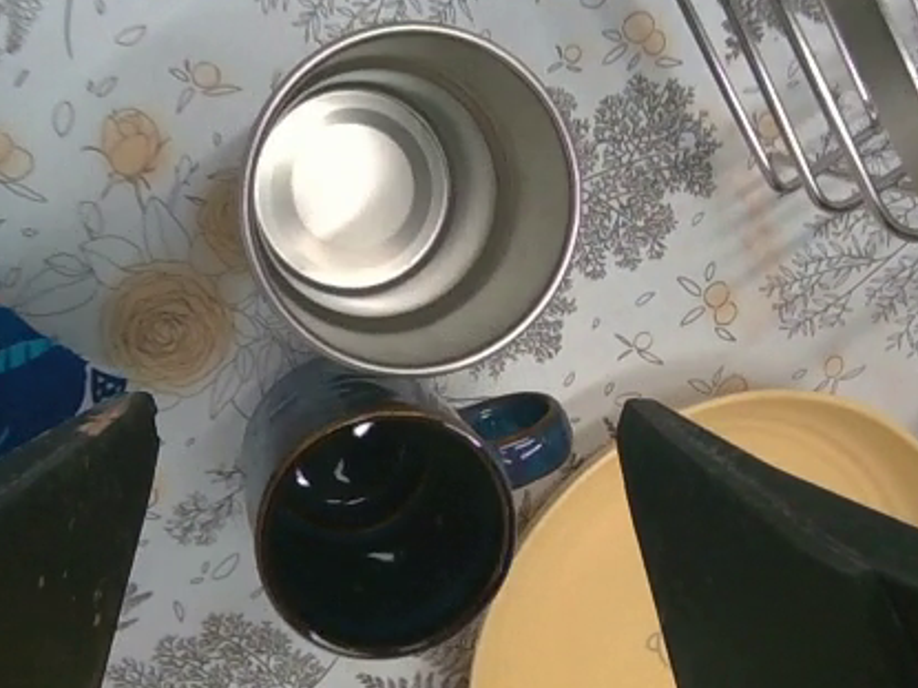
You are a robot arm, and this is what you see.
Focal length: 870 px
Sweeping your gaze down the frame from its upper edge, which would you notice first, the dark blue mug or the cup? Format: JSON
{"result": "the cup"}
Trimming the picture strip by strip from its bottom, does the dark blue mug survive longer than the cup? Format: JSON
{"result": "no"}
